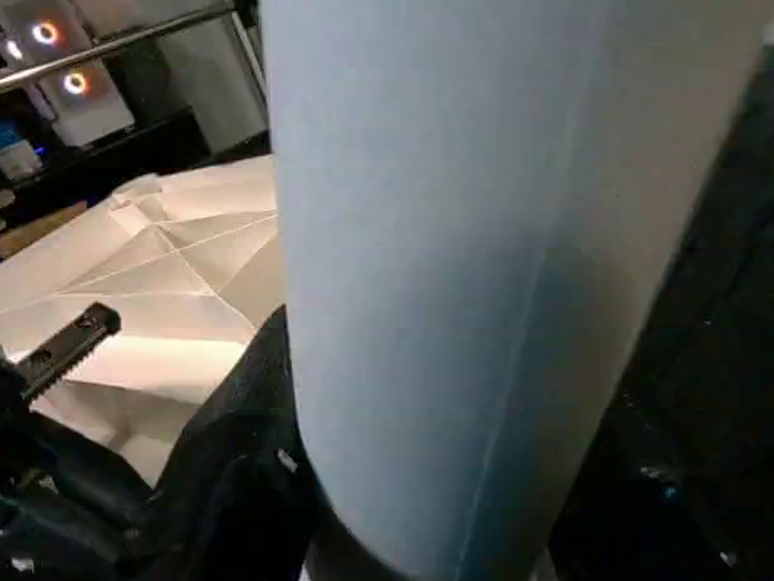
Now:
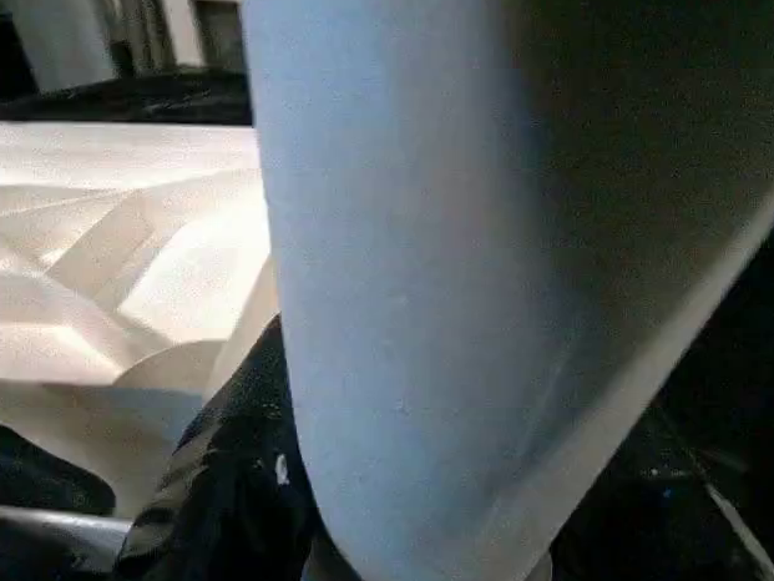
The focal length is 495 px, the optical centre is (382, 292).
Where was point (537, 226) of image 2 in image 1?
out of view
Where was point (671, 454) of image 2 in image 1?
on the gripper
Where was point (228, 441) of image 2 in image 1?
on the gripper
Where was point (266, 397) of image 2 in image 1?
on the gripper
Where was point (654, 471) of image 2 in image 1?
on the gripper
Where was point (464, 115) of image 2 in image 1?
out of view
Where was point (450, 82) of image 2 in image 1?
out of view
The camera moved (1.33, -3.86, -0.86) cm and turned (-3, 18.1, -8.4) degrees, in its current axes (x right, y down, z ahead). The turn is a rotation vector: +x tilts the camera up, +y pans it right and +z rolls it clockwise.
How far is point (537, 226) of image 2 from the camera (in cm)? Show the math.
In image 1: out of view, so can't triangulate
Depth ≈ 4.3 cm
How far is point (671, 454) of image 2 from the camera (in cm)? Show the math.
In image 1: it moves with the camera, so can't triangulate
Depth ≈ 6.4 cm
